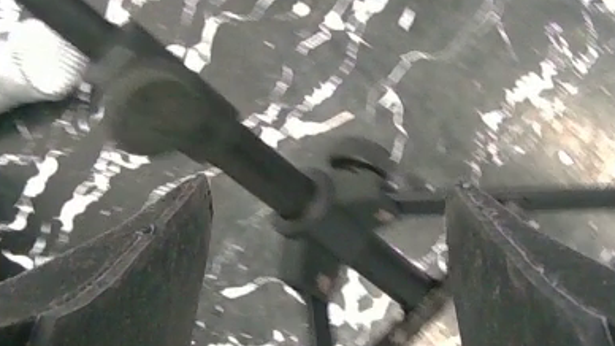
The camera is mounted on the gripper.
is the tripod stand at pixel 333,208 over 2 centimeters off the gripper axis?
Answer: Yes
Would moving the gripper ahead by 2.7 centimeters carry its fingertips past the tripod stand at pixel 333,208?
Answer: Yes
